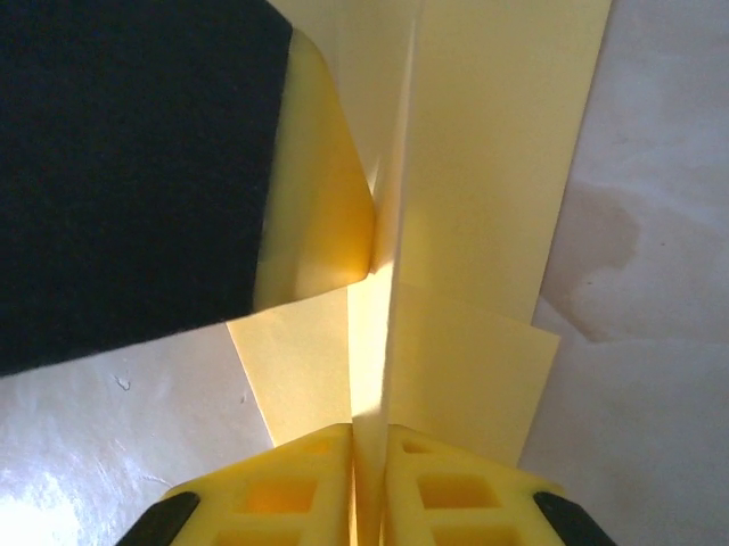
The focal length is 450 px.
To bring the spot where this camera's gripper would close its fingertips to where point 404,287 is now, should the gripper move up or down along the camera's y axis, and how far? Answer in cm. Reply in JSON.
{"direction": "up", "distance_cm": 3.3}

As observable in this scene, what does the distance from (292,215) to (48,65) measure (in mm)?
27

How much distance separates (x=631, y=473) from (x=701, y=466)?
0.011 metres

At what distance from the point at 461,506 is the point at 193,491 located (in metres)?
0.042

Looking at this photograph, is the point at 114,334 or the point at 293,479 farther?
the point at 293,479

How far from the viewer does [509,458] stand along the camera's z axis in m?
0.092

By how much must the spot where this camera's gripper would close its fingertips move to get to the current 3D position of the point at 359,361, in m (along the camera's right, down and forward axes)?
(-0.002, -0.016, 0.012)

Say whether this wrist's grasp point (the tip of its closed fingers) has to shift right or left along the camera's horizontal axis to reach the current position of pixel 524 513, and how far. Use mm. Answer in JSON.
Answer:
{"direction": "right", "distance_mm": 20}

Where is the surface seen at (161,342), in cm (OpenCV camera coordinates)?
(-6.2, 2.0, 13.7)

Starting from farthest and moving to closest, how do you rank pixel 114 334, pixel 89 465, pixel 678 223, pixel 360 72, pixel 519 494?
pixel 89 465 > pixel 360 72 > pixel 678 223 > pixel 519 494 > pixel 114 334

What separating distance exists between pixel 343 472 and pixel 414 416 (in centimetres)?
3.3

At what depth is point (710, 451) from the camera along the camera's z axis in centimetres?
7.8

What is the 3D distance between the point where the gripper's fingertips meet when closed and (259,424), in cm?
3.8

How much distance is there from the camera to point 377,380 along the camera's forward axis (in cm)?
9.4

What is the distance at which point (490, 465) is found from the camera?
7.2 cm

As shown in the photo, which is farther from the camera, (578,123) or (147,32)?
(578,123)

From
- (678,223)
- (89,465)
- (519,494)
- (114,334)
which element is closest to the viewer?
(114,334)

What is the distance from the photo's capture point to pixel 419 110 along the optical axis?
0.109 m

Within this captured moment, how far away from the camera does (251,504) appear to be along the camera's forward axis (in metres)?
0.069

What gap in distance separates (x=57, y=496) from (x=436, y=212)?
0.511 feet

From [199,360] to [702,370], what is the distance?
0.120 m

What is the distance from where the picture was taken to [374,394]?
9.3cm

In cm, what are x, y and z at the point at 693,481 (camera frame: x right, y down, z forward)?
(5.8, 3.6, 7.9)

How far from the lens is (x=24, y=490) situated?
0.156m

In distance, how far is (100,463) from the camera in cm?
14.2

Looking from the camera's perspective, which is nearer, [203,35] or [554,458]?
[203,35]

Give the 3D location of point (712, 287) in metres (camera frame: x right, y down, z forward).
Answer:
(0.063, 0.002, 0.081)
